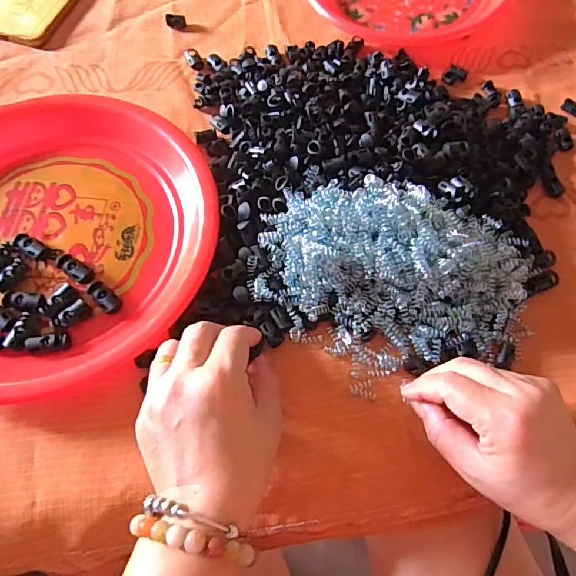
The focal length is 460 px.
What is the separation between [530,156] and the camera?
0.384 metres

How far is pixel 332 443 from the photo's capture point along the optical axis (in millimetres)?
316

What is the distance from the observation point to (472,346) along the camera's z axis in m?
0.333

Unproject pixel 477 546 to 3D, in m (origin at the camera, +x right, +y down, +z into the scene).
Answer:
(0.134, 0.181, 0.315)

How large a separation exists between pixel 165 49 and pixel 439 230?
0.342 m

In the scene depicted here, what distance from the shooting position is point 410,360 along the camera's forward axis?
0.331 meters

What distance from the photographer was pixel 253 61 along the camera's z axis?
0.440 metres

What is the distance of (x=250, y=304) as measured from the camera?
0.351 m

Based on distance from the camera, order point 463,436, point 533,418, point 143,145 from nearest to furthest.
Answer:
point 533,418, point 463,436, point 143,145

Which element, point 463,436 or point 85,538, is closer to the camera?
point 463,436

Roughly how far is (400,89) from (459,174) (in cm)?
10.7

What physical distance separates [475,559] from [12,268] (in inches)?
15.70

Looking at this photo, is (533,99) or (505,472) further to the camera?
(533,99)

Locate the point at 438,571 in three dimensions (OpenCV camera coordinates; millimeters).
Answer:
(106, 198, 316)

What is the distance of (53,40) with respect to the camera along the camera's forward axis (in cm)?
47.6

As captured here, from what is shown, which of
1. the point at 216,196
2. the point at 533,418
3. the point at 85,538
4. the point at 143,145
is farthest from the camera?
the point at 143,145

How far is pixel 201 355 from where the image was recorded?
28.0 cm

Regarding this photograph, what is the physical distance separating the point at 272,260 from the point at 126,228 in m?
0.129

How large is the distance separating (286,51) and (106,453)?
0.393 m

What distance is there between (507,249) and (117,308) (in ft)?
0.986

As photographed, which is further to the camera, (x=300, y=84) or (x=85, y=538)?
(x=300, y=84)

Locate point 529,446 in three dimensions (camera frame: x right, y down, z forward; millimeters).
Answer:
(133, 87, 242)

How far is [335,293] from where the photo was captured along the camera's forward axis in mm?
336
